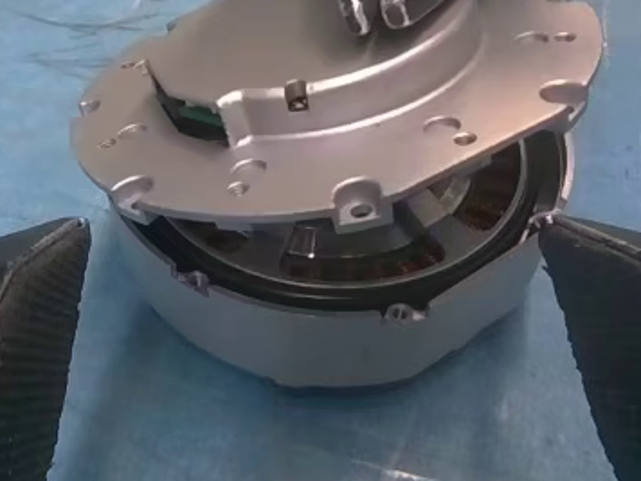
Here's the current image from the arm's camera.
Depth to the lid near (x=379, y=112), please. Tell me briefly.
The camera is separated from the lid near (x=379, y=112) by 10.9cm.
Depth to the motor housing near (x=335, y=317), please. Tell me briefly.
The camera is separated from the motor housing near (x=335, y=317) by 11.5cm.
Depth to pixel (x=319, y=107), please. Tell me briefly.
The camera is separated from pixel (x=319, y=107) by 10.7cm.
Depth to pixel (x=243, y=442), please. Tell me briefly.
The camera is separated from pixel (x=243, y=442) by 13.8cm.
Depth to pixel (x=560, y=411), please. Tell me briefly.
The camera is separated from pixel (x=560, y=411) by 14.5cm.
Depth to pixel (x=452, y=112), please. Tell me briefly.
The camera is separated from pixel (x=452, y=112) by 10.8cm.
